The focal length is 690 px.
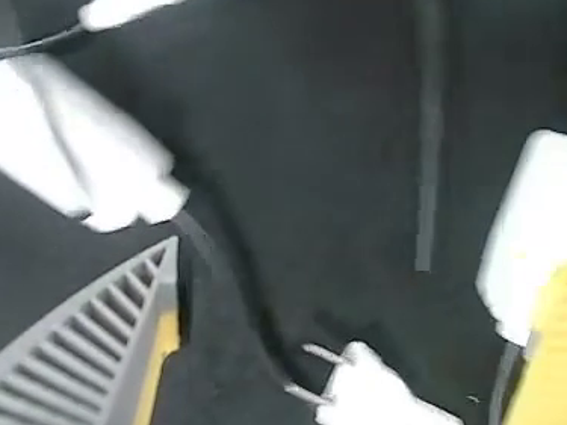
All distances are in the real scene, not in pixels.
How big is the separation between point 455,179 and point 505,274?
0.091 feet

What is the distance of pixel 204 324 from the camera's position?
204 mm

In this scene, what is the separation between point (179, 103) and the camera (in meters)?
0.185

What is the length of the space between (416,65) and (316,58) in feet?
0.086

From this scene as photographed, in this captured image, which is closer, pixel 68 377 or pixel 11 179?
pixel 68 377

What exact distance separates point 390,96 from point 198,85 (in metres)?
0.052

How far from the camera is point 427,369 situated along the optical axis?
0.209 metres

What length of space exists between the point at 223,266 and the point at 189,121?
4.3 cm

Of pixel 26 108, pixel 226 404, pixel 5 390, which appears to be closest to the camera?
pixel 5 390

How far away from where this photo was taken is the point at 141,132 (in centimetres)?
18.4

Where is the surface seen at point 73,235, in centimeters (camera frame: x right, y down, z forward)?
(-6.1, 0.7, 19.6)

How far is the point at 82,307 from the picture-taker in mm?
102

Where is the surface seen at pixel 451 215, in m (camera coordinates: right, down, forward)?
(0.046, 0.001, 0.196)

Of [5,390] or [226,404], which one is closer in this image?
[5,390]

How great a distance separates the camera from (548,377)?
9.2 centimetres

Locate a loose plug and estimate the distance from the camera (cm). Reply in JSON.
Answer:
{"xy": [372, 400], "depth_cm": 20.2}

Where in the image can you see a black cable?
(425,102)

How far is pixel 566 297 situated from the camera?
10.6cm

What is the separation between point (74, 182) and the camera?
16.4 cm
